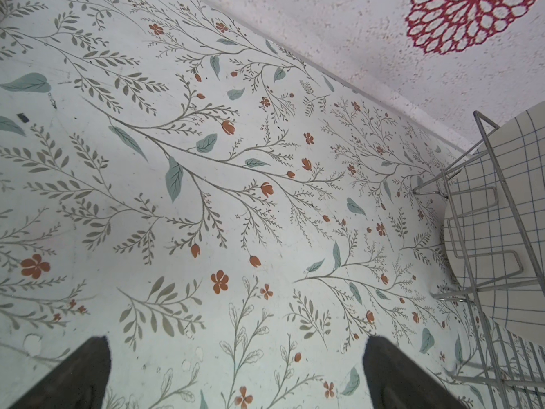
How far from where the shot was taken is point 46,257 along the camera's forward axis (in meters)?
0.162

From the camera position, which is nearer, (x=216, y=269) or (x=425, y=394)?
(x=425, y=394)

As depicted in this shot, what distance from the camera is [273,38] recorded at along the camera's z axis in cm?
40.4

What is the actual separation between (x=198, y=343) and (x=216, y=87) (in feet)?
0.759

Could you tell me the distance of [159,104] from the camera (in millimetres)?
242

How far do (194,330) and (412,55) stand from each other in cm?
50.1

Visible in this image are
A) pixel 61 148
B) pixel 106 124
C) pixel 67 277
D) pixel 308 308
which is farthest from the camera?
pixel 308 308

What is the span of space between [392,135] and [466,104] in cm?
21.1

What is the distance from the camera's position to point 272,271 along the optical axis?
252 millimetres

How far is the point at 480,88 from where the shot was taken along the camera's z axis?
21.11 inches

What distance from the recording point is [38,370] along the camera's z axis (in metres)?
0.144

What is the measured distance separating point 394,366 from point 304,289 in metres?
0.178

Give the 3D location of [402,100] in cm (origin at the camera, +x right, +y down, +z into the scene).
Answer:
(24.3, -18.7, 54.8)

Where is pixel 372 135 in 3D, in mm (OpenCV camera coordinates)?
(150, -100, 438)

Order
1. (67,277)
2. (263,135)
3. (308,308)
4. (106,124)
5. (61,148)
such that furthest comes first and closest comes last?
1. (263,135)
2. (308,308)
3. (106,124)
4. (61,148)
5. (67,277)

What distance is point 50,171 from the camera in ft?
0.583

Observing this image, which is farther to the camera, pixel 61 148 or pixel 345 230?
pixel 345 230

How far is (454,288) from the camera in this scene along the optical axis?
412mm

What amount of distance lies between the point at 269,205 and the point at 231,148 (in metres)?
0.065

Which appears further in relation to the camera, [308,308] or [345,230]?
[345,230]

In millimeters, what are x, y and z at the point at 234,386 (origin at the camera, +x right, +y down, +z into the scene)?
(-28, 123, 201)

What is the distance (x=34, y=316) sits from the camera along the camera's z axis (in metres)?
0.150
